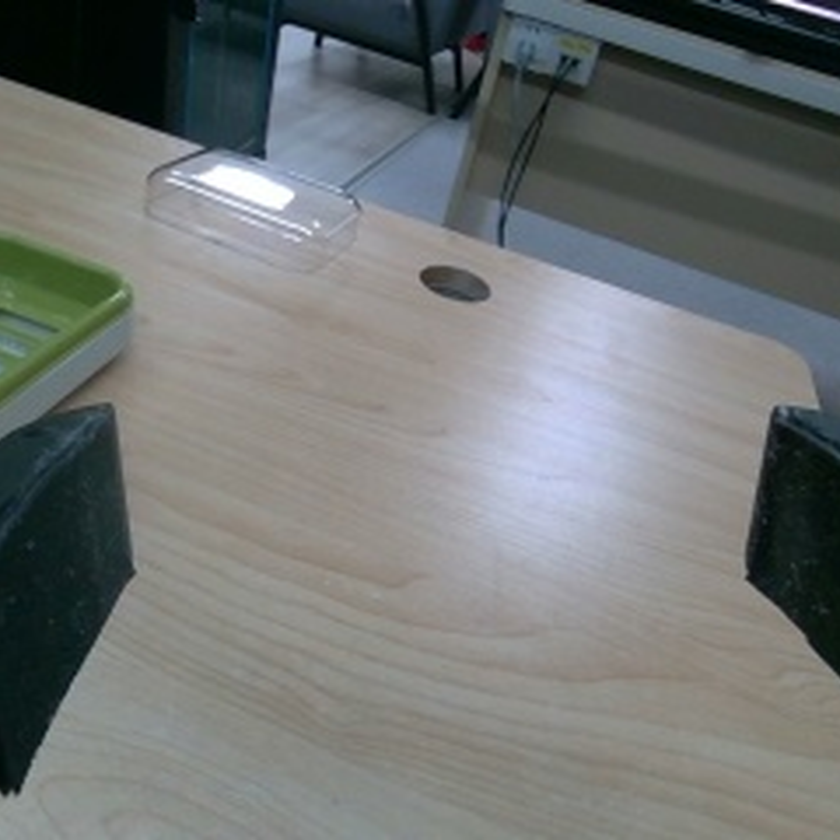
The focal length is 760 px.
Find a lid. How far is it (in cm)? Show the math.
Pixel: (257, 208)
Opposite edges: (155, 172), (349, 242)
Span in the image = √((349 − 155)² + (242 − 172)²) = 206 px
Actual span ≈ 13.4 cm
Depth = focal length × actual span ÷ span in the image = 760 × 13.4 ÷ 206 = 49.4 cm
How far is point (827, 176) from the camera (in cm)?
131.8
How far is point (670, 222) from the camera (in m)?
1.451
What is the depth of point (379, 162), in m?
2.584
